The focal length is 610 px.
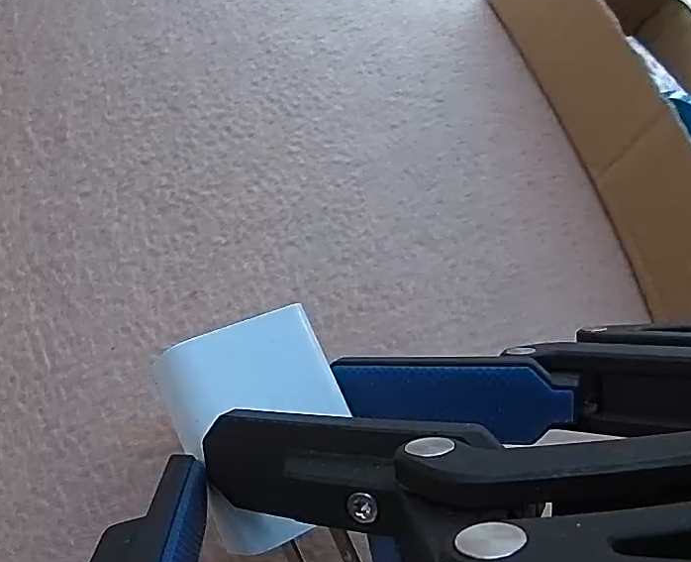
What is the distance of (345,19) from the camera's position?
0.904 feet

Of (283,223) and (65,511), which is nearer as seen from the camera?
(65,511)

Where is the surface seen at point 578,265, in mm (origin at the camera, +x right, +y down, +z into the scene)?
(105, -8, 261)

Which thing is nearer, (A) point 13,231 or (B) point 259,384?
(B) point 259,384

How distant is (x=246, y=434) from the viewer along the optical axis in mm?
100

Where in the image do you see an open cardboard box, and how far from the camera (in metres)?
(610,74), 0.300 metres

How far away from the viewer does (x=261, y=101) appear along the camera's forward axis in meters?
0.224

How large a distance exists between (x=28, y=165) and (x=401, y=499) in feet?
0.507

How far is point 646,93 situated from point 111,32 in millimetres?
256

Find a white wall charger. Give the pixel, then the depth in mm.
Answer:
[248, 377], 119 mm

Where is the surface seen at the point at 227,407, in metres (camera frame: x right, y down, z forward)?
(-0.023, 0.024, 0.115)

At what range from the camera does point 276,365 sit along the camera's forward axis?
12.3 centimetres

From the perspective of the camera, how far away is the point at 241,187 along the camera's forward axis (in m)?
0.200

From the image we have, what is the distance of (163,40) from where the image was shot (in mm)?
221

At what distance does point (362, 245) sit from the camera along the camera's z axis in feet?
0.688

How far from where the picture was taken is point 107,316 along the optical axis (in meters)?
0.159

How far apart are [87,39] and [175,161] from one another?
6.8cm

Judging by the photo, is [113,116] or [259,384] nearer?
[259,384]

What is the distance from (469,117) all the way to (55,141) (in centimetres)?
18.3
